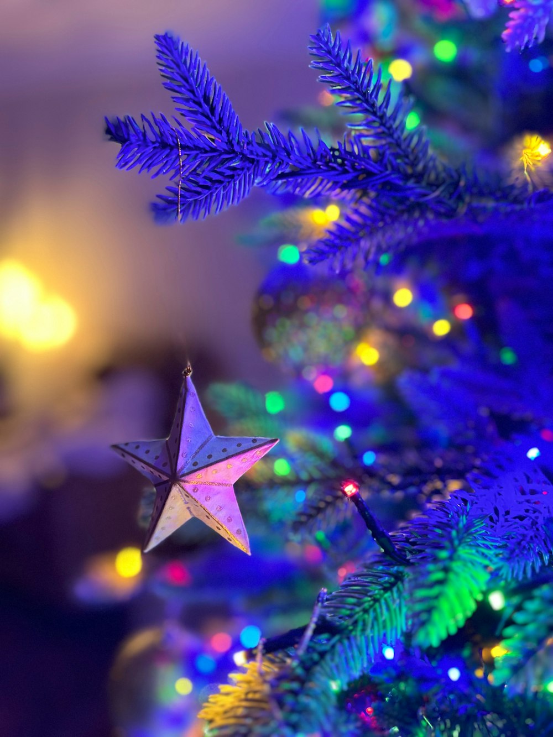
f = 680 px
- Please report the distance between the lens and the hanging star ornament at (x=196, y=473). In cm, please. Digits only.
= 29.7
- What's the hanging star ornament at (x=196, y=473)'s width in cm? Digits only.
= 8.0
